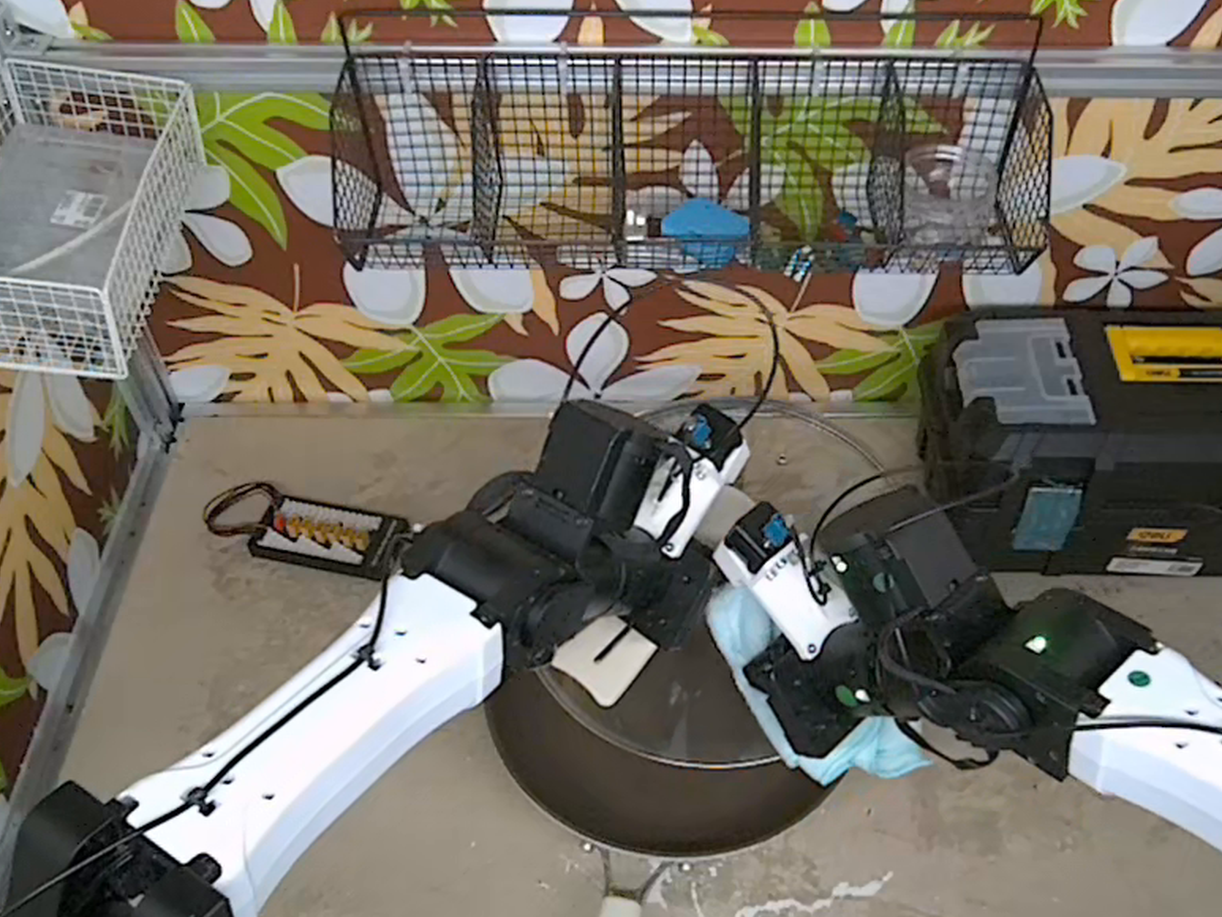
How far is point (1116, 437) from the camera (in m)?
0.96
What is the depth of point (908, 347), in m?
1.21
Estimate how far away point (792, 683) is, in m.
0.69
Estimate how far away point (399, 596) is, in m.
0.56
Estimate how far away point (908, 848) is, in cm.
92.9
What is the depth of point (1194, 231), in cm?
110.5
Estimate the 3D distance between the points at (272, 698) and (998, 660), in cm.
33.9
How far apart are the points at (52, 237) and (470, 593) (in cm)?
52.1
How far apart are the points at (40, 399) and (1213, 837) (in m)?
1.00
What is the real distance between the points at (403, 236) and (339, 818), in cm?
72.4
